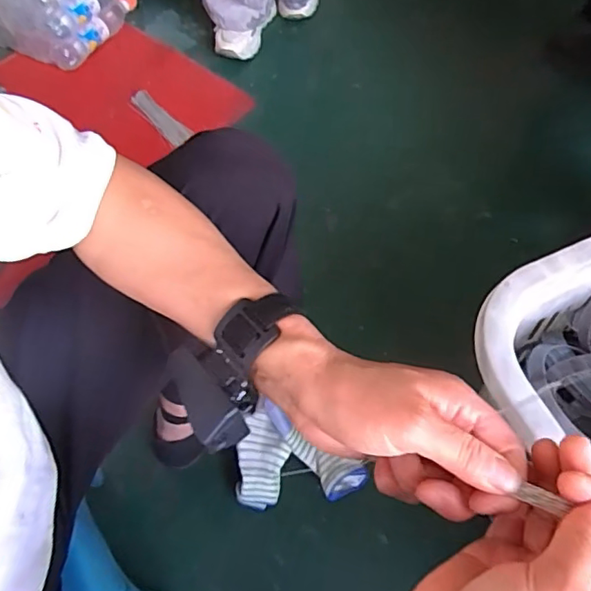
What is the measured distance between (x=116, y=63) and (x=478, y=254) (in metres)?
0.87

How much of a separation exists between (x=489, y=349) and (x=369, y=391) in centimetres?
20.3

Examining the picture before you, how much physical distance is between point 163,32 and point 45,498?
3.821ft

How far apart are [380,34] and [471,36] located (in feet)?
0.69

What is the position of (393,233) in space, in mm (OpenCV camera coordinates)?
(184, -118, 1006)

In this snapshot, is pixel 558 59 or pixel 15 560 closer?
pixel 15 560

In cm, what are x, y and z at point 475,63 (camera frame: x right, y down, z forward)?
(40.0, -51.5, 115.7)

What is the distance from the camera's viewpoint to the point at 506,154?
3.397ft

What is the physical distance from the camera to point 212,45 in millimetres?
1233

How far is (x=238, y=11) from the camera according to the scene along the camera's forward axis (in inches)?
44.81

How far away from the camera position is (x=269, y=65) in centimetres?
120.5

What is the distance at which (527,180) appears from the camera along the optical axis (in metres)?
0.98

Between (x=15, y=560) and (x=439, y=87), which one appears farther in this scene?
(x=439, y=87)

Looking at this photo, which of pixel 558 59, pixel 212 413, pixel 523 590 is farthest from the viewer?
pixel 558 59

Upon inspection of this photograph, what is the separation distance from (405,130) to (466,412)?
90.2cm

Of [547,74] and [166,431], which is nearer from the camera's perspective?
[166,431]

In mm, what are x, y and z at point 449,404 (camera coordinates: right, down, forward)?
(87, 61, 309)

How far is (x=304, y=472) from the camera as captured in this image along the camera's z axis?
760 mm

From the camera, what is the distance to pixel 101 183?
0.38 m

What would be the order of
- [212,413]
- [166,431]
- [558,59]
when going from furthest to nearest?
[558,59], [166,431], [212,413]

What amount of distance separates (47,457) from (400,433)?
280 millimetres

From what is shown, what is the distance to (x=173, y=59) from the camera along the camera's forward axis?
3.848ft

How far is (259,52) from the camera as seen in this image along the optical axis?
4.044 feet
